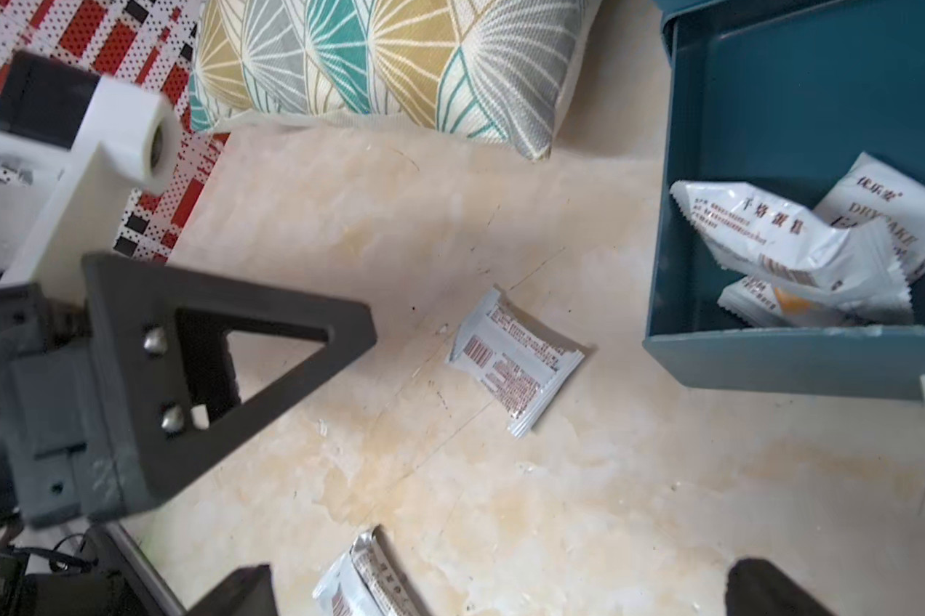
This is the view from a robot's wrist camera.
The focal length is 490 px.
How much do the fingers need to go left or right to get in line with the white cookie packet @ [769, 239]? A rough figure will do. 10 centimeters right, more or less.
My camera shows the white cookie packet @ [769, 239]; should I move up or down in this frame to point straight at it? Shift up.
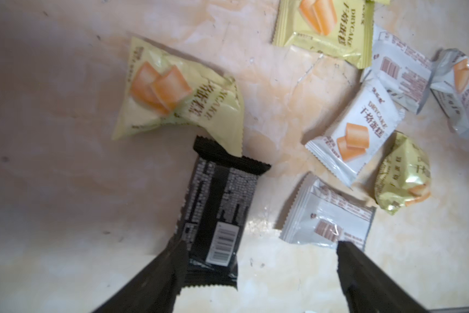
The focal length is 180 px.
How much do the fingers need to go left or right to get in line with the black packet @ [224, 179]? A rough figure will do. 2 centimeters left, more or less.
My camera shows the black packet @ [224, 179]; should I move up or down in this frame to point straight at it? Shift up.
